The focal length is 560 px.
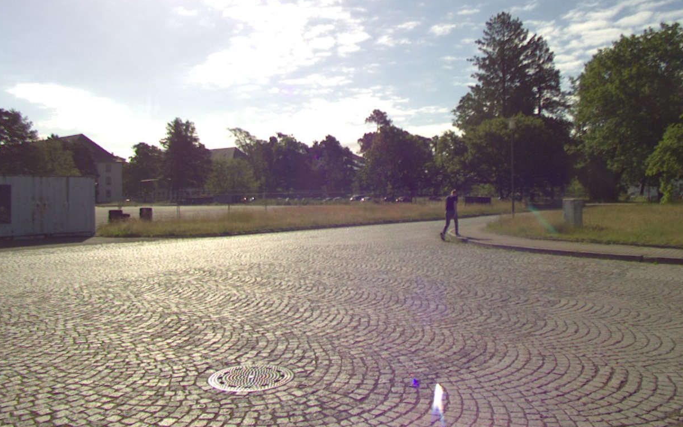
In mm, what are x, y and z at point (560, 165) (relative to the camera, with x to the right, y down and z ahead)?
(28024, -5957, 72470)

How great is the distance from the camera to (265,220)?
3095cm

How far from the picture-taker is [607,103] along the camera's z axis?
55767 millimetres

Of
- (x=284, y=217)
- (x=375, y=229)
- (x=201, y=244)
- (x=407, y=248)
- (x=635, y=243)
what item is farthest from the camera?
(x=284, y=217)

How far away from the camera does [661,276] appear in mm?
10078

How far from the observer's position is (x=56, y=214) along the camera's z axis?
23.4 metres

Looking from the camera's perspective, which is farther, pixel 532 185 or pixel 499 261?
pixel 532 185

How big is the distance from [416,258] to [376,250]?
2353 millimetres

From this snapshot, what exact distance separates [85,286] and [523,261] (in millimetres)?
9371

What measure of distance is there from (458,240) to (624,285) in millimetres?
11508

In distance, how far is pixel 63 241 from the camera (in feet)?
73.4

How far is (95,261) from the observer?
46.3 ft

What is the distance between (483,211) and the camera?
160 ft

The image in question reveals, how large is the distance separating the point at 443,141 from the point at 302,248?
61.0 meters

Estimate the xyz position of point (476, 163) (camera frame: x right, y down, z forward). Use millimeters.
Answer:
(16292, -5917, 68462)

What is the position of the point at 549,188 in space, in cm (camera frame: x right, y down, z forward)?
(2745, -322, 7499)

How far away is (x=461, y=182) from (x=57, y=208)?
6364 centimetres

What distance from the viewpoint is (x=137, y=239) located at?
78.6 ft

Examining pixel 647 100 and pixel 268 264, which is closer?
pixel 268 264

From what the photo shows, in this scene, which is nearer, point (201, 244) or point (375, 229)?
point (201, 244)

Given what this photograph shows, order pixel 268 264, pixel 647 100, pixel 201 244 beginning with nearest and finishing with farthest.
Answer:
pixel 268 264 → pixel 201 244 → pixel 647 100

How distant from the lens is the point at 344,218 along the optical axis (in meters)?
33.7

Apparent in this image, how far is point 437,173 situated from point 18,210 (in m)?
58.7
